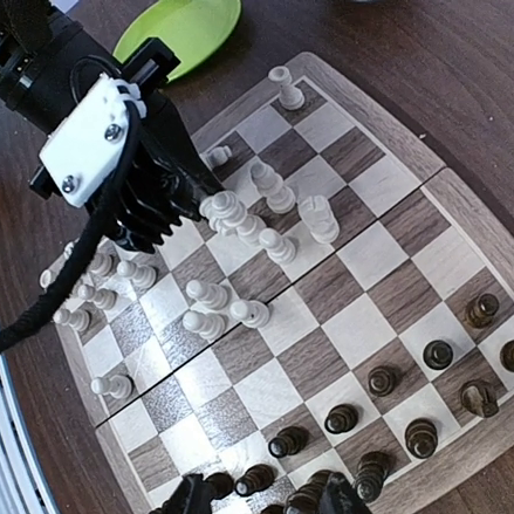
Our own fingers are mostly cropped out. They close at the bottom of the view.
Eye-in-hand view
In the wrist image, what vertical offset does the green plate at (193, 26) have from the end effector's pointing axis? Round it. -> That's 0.18 meters up, gripper frame.
how far to the white pawn at (281, 251) from the fingertips
Round it. -> Something like 0.15 meters.
From this vantage point, how far off is the green plate? Round it. -> Close to 0.35 meters.
am I lined up on the chequered wooden board at (360, 303) to within 0.031 meters
Reply YES or NO. -> NO.
Along the tool's pointing axis, how far past the tip is the chequered wooden board at (360, 303)? Round it. -> Something like 0.12 meters.
What's the left-right separation from the fingertips to the green plate? Round it. -> For the green plate: 0.07 meters to the left.
